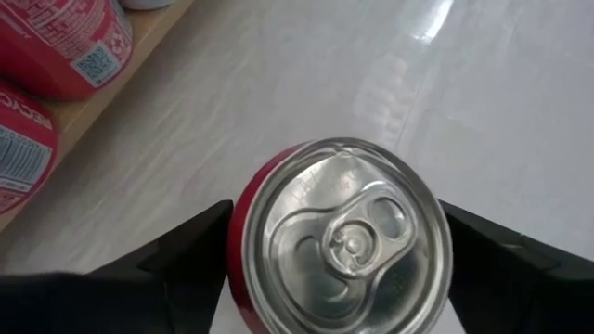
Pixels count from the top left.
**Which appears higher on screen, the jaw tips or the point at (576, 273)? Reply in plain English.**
In the 2D image, the jaw tips appear higher than the point at (576, 273).

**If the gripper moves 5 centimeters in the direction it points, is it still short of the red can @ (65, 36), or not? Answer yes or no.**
no

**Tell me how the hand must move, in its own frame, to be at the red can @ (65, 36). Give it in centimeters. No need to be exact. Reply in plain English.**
In the end effector's frame, the offset from the fingertips to the red can @ (65, 36) is 10 centimeters left, 6 centimeters up and 3 centimeters forward.

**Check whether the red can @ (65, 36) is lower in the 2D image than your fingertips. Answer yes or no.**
No.

